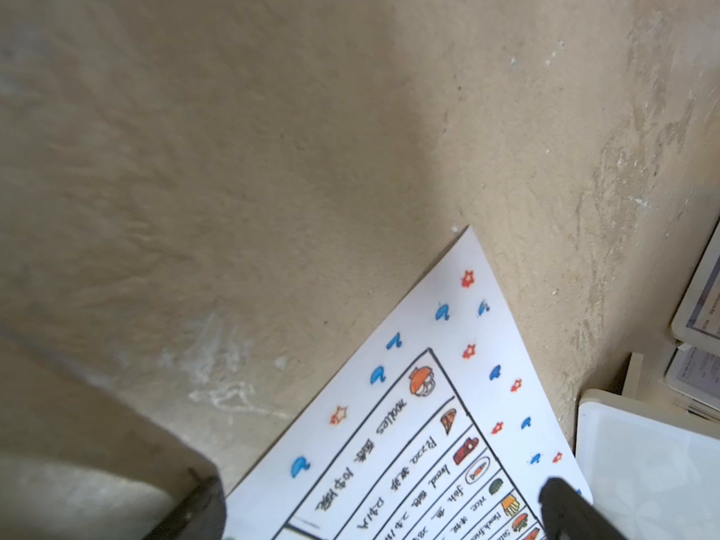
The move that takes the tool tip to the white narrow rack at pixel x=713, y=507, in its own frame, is 22.0 cm right, 14.3 cm down and 9.6 cm forward.
